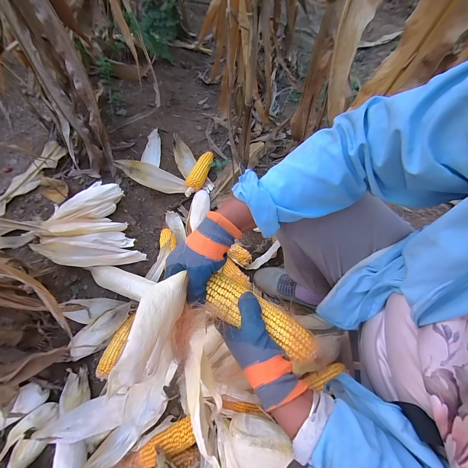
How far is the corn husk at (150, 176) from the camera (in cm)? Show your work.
Opposite edges: (114, 161), (185, 191)
Physical size ~ 26.7 cm
Size in the image = sqrt((185 - 114)**2 + (191 - 161)**2) = 77 px
Focal length ~ 230 px
Depth = focal length * physical size / size in the image = 230 * 26.7 / 77 = 79.8 cm
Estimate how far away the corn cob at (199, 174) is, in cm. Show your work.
Opposite edges: (210, 151), (187, 197)
Physical size ~ 19.3 cm
Size in the image = sqrt((210 - 187)**2 + (197 - 151)**2) = 51 px
Depth = focal length * physical size / size in the image = 230 * 19.3 / 51 = 87.0 cm
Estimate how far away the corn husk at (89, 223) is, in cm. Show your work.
Opposite edges: (30, 245), (134, 245)
Physical size ~ 30.4 cm
Size in the image = 134 - 30 = 104 px
Depth = focal length * physical size / size in the image = 230 * 30.4 / 104 = 67.2 cm
